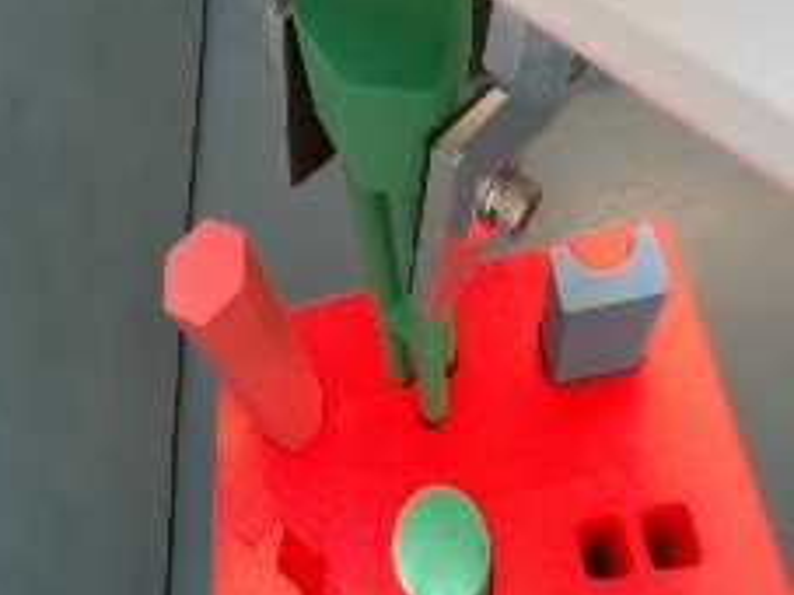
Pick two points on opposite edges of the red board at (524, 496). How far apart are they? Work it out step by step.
Physical span ≈ 23.0 cm
Endpoints: (218, 496), (757, 496)
Span in the image = 757 - 218 = 539 px
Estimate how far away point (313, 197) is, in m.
0.386
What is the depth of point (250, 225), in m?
0.392
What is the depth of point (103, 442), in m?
0.312
